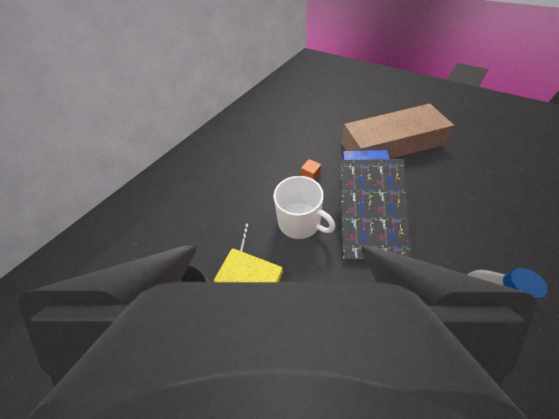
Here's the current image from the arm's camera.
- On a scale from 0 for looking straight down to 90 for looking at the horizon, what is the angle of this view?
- 35°
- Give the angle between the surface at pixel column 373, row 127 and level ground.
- 0°
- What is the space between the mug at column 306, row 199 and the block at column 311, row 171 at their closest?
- 0.06 meters
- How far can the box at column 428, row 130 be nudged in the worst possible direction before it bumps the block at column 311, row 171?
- 0.09 meters
